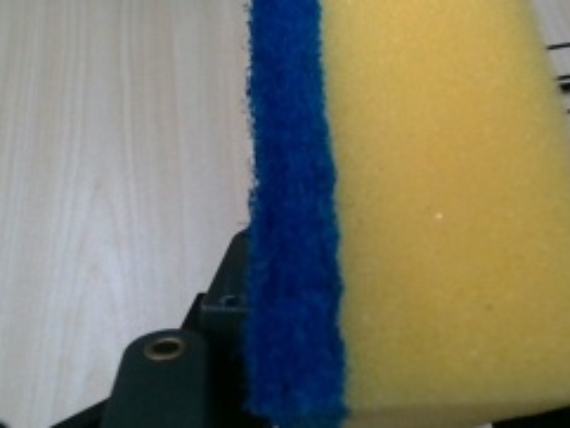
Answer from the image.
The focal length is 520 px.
Prompt: Which sits in front relative to the camera, the point at (x=133, y=112) or the point at (x=195, y=358)? Reply in plain English.
Response: Of the point at (x=133, y=112) and the point at (x=195, y=358), the one in front from the camera's view is the point at (x=195, y=358).

Prompt: What's the spatial distance between the point at (x=53, y=403) and the point at (x=150, y=98)? Reply in plain English.
Response: The distance separating the point at (x=53, y=403) and the point at (x=150, y=98) is roughly 14.7 cm.

Prompt: Quick one: depth of the point at (x=62, y=214)? Reply in plain English.
Response: The point at (x=62, y=214) lies at roughly 23.6 cm from the camera.

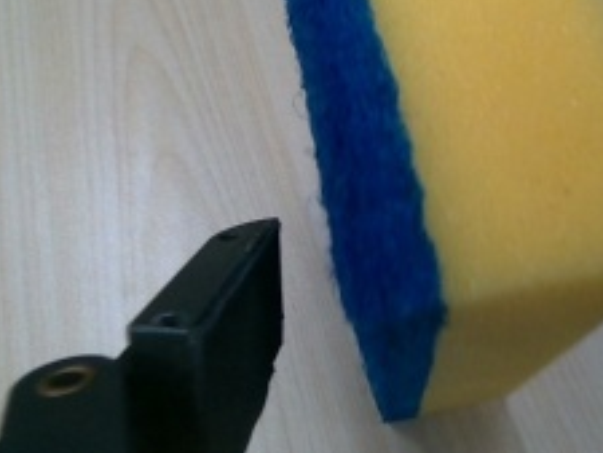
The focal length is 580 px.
Prompt: Which sits in front relative to the camera, the point at (x=213, y=54) or the point at (x=360, y=390)? Reply in plain English.
Response: Of the point at (x=213, y=54) and the point at (x=360, y=390), the one in front from the camera's view is the point at (x=360, y=390).

Prompt: What's the spatial distance between the point at (x=213, y=54) and the point at (x=196, y=365)? Reply in plain English.
Response: The distance separating the point at (x=213, y=54) and the point at (x=196, y=365) is roughly 15.3 cm.

Prompt: Quick one: depth of the point at (x=239, y=205)? Reply in plain English.
Response: The point at (x=239, y=205) lies at roughly 18.0 cm from the camera.

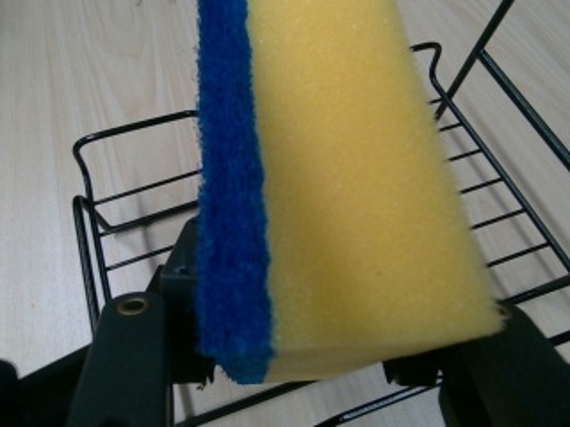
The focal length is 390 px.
Prompt: Which sits in front relative to the camera, the point at (x=471, y=381) or the point at (x=68, y=287)? Reply in plain English.
Response: Of the point at (x=471, y=381) and the point at (x=68, y=287), the one in front from the camera's view is the point at (x=471, y=381).

Prompt: What's the spatial distance between the point at (x=56, y=210) and the point at (x=421, y=40)? Reply in plain English.
Response: The distance separating the point at (x=56, y=210) and the point at (x=421, y=40) is roughly 26.7 cm.

Prompt: Quick one: depth of the point at (x=56, y=210)? Reply in plain English.
Response: The point at (x=56, y=210) lies at roughly 21.4 cm from the camera.

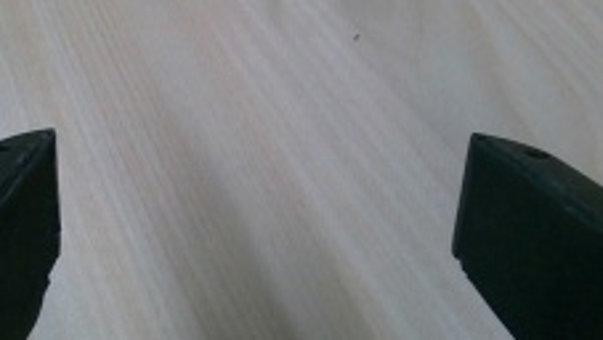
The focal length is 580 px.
Prompt: Which sits in front relative to the camera, the point at (x=83, y=261) or the point at (x=59, y=1)? Reply in plain English.
Response: Of the point at (x=83, y=261) and the point at (x=59, y=1), the one in front from the camera's view is the point at (x=83, y=261).

Prompt: What's the spatial distance between the point at (x=442, y=285) and the point at (x=83, y=261)? Reply in plain English.
Response: The distance separating the point at (x=442, y=285) and the point at (x=83, y=261) is roughly 9.2 cm.

Prompt: Quick one: depth of the point at (x=442, y=237)? Reply in plain English.
Response: The point at (x=442, y=237) lies at roughly 15.8 cm from the camera.

